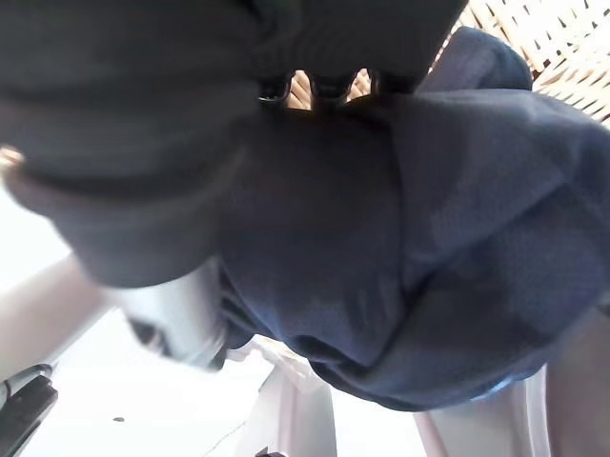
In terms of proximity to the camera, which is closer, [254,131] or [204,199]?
[204,199]

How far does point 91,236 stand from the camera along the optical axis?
0.063 meters

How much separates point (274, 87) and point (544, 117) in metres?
0.072

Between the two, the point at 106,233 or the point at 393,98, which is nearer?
the point at 106,233

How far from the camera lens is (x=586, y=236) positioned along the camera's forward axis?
0.225ft

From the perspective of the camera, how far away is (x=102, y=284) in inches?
2.95

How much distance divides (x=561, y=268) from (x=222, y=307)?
9.4 centimetres

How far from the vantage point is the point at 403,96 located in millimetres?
85

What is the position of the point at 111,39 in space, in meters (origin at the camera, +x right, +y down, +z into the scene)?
(-0.024, -0.027, 0.040)

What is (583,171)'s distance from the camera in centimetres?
6.8

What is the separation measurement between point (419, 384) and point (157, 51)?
0.096 m

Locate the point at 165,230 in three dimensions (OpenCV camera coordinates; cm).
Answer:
(-2.8, -0.3, 6.7)

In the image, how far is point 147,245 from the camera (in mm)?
68

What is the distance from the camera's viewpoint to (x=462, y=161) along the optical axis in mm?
75

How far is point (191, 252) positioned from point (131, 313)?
2.7cm

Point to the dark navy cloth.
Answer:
[429,219]

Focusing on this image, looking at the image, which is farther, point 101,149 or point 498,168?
point 498,168

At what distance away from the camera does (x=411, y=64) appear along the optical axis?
7.7cm
